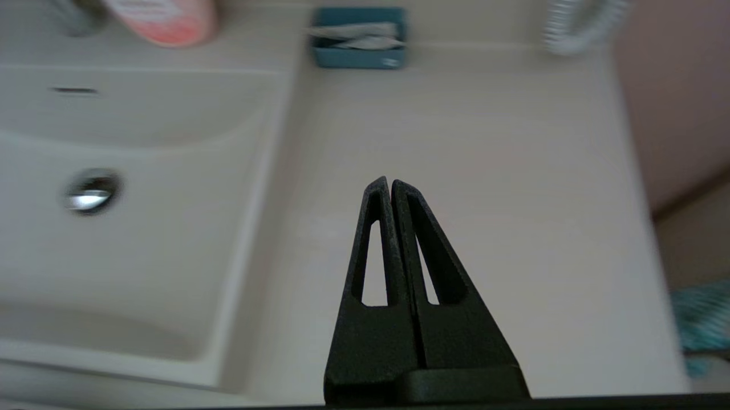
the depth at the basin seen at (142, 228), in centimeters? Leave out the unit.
48.1
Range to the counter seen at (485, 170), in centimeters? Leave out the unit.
40.9
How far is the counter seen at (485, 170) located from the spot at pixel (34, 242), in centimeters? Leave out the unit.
59.5
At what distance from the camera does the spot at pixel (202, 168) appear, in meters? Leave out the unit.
0.502
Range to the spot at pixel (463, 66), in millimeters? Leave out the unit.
474
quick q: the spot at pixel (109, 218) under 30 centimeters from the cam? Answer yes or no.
No.
